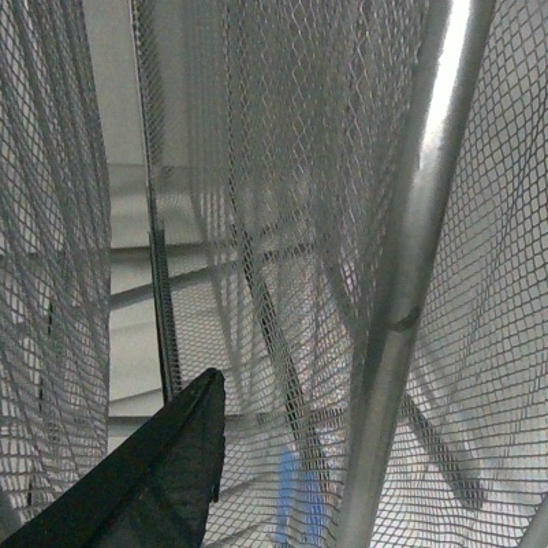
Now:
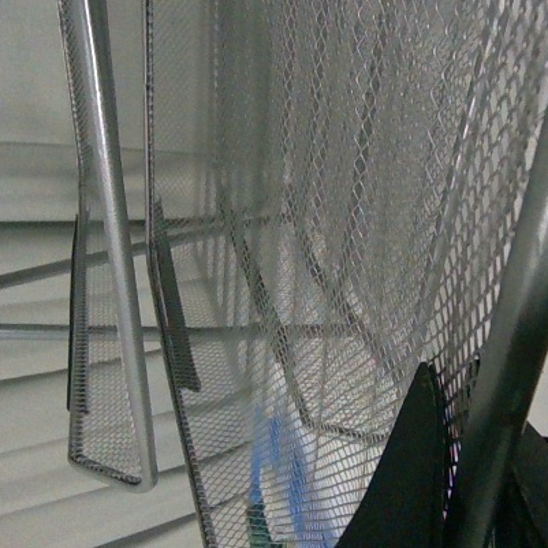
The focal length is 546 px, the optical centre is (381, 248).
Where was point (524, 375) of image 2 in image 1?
on the gripper
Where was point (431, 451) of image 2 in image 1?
on the gripper
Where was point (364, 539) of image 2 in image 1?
on the gripper
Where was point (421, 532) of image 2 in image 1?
on the gripper
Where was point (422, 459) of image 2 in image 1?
on the gripper
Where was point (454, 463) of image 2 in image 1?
on the gripper
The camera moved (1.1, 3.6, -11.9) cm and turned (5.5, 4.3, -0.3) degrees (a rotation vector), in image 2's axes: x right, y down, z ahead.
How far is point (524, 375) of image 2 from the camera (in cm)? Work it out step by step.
Match in image 1: it moves with the camera, so can't triangulate
Depth ≈ 6.5 cm
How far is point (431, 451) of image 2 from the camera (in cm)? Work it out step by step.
Match in image 1: it moves with the camera, so can't triangulate
Depth ≈ 7.4 cm
